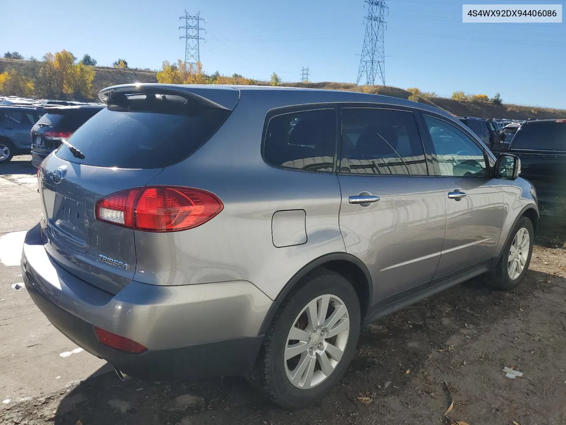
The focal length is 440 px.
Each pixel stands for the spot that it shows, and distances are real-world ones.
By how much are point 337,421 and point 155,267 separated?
1391 mm

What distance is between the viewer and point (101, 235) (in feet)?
7.00

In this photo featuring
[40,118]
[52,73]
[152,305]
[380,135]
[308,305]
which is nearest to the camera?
[152,305]

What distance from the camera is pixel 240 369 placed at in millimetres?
2285

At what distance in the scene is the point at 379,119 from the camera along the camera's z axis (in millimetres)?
3068

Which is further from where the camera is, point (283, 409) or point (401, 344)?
point (401, 344)

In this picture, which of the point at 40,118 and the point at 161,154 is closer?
the point at 161,154

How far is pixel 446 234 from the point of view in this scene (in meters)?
3.41

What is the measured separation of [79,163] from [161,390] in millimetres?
1437

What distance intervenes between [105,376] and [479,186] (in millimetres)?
3239

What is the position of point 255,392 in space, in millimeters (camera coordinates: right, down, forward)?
(-167, 1106, 2721)

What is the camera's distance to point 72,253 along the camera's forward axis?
2.35 metres

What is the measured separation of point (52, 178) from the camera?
255 cm

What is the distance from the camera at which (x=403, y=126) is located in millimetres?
3229

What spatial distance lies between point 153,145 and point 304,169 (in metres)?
0.81

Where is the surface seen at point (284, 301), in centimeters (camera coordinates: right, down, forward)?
(1, 47, 234)

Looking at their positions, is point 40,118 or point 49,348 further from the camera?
point 40,118

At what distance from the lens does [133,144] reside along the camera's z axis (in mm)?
2279

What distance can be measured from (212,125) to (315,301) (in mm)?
1110

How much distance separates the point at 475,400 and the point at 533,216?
2776 mm

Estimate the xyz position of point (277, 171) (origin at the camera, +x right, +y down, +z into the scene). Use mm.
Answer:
(-31, -216, 2312)

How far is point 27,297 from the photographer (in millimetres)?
3920

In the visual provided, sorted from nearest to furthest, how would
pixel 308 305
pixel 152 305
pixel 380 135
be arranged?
pixel 152 305, pixel 308 305, pixel 380 135
